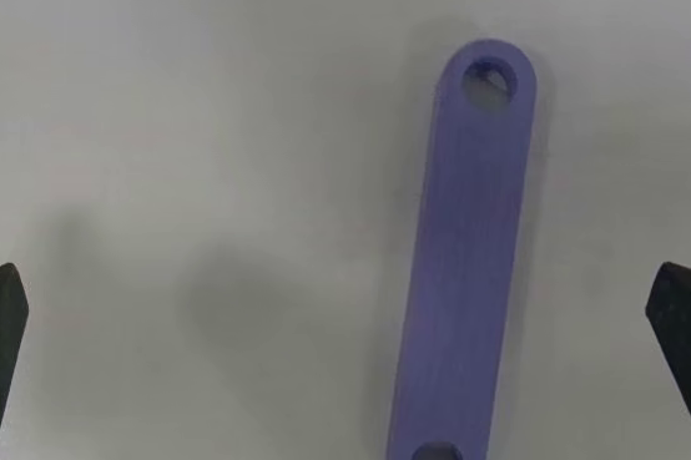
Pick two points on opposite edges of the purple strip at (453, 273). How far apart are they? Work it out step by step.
Actual size ≈ 1.9 cm
Endpoints: (410, 267), (511, 281)
Size in pixels = sqrt((511 - 410)^2 + (281 - 267)^2) = 102 px
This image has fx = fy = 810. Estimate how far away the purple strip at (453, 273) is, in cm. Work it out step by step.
Depth = focal length * actual size / size in pixels = 810 * 1.9 / 102 = 15.1 cm
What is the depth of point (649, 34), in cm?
15.5
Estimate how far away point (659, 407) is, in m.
0.15
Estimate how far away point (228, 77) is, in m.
0.16
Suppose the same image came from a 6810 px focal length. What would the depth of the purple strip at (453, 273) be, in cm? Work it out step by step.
Depth = focal length * actual size / size in pixels = 6810 * 1.9 / 102 = 126.9 cm
